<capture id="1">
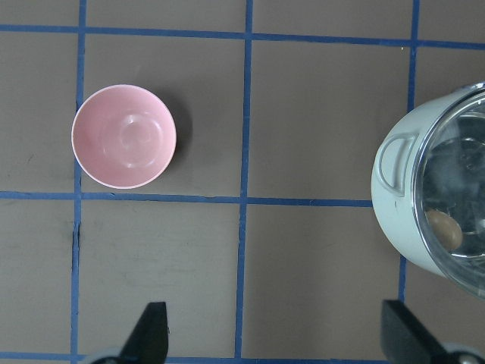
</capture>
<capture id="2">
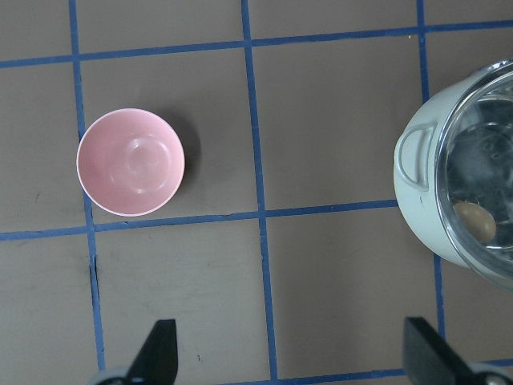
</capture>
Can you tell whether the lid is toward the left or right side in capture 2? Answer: Right
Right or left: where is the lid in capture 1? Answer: Right
